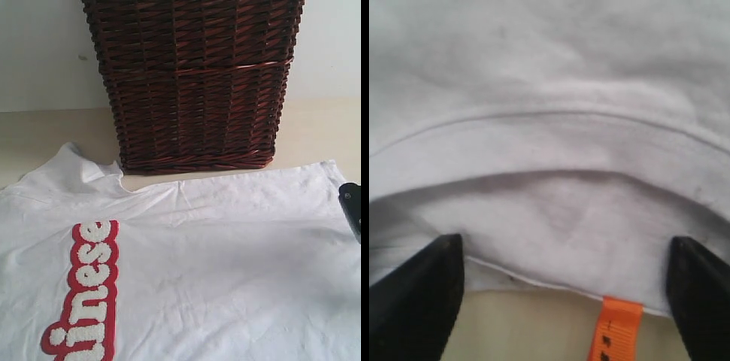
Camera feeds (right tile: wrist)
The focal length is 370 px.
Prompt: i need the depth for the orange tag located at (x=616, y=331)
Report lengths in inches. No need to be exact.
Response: About 5 in.

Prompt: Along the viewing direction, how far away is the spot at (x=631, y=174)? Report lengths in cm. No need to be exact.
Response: 11 cm.

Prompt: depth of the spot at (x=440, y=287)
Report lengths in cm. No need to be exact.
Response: It's roughly 10 cm from the lens.

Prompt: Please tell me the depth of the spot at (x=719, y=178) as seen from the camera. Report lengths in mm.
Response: Around 102 mm.

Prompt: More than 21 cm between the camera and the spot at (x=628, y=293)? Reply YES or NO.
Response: NO

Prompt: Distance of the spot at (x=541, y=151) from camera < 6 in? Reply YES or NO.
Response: YES

